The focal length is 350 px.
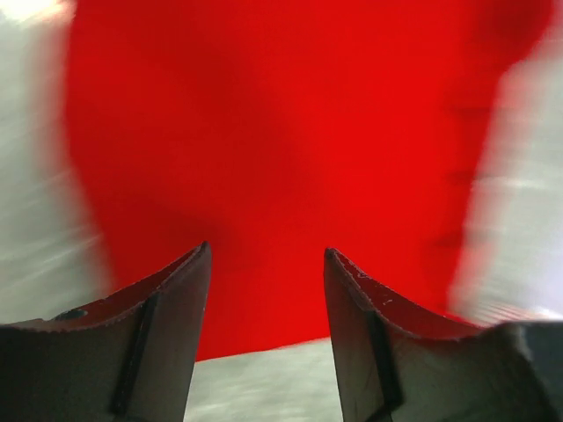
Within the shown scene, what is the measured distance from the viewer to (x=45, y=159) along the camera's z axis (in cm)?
17.6

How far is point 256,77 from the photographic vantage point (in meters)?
0.216

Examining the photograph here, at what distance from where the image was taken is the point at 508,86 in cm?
39.6

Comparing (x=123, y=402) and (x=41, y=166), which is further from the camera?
(x=41, y=166)

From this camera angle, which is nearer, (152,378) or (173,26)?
(152,378)

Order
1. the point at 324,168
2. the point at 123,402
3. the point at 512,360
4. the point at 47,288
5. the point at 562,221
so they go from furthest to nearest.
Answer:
1. the point at 562,221
2. the point at 324,168
3. the point at 47,288
4. the point at 123,402
5. the point at 512,360

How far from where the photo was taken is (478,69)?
35.1cm

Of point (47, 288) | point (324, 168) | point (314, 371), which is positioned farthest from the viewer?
point (314, 371)

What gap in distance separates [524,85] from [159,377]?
1.682 feet

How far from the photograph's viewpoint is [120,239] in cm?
20.9

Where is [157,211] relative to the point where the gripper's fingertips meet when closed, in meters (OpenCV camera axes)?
(-0.070, -0.019, 0.064)

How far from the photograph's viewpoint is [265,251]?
27.0 cm

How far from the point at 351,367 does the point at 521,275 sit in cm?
69.5

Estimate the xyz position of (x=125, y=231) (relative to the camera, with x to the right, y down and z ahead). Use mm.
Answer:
(-94, 11, 208)

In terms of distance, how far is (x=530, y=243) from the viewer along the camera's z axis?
616mm

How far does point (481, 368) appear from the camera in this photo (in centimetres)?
3.9

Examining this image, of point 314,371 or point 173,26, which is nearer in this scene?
point 173,26

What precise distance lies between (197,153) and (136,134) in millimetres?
37

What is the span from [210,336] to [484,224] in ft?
1.352

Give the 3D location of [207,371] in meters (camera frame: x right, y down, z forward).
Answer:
(-0.060, 0.130, 0.281)

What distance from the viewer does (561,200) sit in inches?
25.01

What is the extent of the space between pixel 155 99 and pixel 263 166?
0.084 m

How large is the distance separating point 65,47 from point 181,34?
57 mm

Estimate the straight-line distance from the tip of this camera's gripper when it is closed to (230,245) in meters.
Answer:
0.105

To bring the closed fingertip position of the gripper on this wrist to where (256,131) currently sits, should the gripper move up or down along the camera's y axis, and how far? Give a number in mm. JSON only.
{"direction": "up", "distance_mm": 72}

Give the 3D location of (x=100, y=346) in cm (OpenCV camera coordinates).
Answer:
(-3.2, 2.4, 6.1)

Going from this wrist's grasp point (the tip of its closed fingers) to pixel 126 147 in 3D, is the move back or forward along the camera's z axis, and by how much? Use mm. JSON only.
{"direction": "forward", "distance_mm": 42}
